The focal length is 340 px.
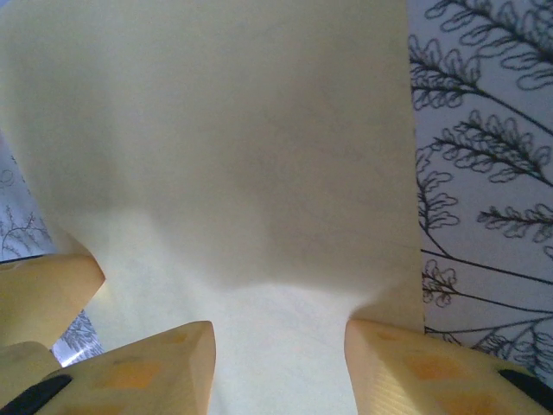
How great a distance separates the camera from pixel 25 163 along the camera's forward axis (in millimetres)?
165

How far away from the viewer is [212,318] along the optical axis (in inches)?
5.00

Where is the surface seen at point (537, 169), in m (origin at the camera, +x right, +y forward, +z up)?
(0.043, 0.055, 0.006)

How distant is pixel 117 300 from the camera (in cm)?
17.0

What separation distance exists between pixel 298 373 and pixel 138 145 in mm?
92

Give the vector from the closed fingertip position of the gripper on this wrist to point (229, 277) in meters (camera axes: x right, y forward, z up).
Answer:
(-0.018, 0.018, 0.013)

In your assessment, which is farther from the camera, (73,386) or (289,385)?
(289,385)

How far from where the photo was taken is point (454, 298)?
0.235 feet

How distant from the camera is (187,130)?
0.095m

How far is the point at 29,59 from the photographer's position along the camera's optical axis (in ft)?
0.412

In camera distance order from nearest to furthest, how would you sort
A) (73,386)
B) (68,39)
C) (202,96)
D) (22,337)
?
(73,386) → (202,96) → (68,39) → (22,337)

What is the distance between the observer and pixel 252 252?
10.0 centimetres

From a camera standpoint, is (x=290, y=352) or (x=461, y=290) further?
(x=290, y=352)

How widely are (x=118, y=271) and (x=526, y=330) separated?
0.152 meters

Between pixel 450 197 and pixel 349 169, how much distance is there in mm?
21

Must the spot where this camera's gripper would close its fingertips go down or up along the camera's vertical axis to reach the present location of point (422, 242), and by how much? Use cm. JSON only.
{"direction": "up", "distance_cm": 2.8}

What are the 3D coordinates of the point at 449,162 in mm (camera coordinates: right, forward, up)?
(31, 62, 8)

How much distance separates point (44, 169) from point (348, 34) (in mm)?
155

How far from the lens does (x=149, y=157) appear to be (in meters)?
0.109

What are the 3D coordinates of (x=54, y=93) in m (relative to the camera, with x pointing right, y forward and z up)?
(-0.085, 0.126, 0.043)

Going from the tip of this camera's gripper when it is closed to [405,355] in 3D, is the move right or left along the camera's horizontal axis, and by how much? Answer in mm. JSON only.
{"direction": "right", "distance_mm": 25}

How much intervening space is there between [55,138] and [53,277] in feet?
0.219

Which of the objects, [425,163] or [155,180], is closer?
[425,163]

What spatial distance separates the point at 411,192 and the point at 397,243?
0.041 feet

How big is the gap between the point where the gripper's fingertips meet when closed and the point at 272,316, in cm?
1.4

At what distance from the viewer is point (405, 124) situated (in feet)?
0.208

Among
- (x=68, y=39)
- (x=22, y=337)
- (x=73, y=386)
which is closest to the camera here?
(x=73, y=386)
